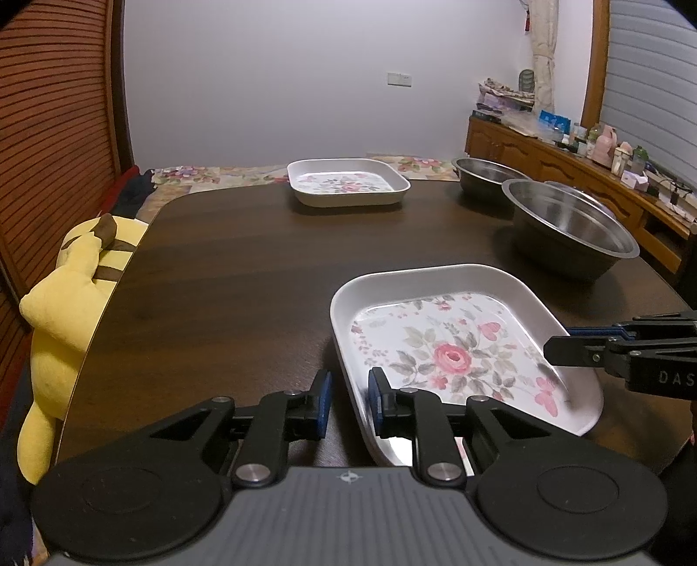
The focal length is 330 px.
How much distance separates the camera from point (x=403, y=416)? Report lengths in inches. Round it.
It's roughly 4 inches from the lens.
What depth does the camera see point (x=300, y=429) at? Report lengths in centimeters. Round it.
It's roughly 10 centimeters from the lens.
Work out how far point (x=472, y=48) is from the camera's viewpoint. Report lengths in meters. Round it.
The depth is 1.65 meters.
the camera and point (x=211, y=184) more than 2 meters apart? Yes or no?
No.
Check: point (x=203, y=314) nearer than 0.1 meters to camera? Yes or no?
No.
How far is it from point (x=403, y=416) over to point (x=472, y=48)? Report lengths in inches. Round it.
roughly 100 inches
